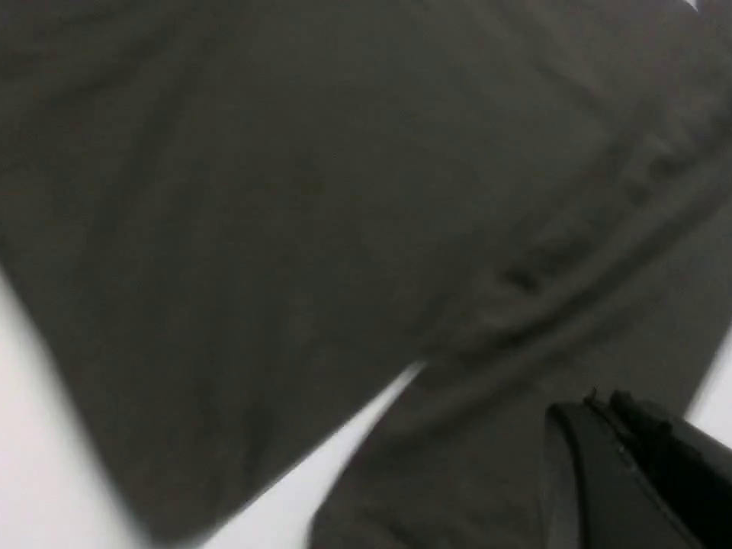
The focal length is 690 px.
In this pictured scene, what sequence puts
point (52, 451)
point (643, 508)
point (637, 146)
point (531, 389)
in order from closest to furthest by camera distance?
point (643, 508) < point (52, 451) < point (531, 389) < point (637, 146)

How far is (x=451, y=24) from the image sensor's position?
0.416m

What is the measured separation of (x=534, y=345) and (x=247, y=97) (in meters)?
0.195

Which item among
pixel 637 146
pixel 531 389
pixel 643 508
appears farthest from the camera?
pixel 637 146

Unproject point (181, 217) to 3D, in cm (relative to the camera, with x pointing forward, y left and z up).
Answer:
(32.5, 8.7, 2.7)

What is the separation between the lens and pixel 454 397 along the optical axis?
32.4cm

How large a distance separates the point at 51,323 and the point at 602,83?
13.30 inches

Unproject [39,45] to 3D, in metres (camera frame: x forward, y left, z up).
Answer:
(0.346, 0.165, 0.116)

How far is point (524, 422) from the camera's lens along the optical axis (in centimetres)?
32.7

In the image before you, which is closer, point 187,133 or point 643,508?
point 643,508

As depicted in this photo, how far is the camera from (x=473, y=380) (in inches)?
12.98

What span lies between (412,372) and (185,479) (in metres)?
0.112

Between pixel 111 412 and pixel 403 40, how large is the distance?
0.259 m

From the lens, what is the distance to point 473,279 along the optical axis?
35.0 cm

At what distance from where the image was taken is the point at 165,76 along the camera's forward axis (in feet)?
1.164

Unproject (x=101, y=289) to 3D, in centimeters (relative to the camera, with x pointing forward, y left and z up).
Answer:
(30.3, 11.8, -0.7)

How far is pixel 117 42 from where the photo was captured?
1.171 feet

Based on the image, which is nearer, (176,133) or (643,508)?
(643,508)

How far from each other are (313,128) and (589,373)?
0.189 metres

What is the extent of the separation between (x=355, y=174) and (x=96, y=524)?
0.202 metres

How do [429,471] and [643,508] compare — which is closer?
[643,508]

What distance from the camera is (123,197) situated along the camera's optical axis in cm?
32.2

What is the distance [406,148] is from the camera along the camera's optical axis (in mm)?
371
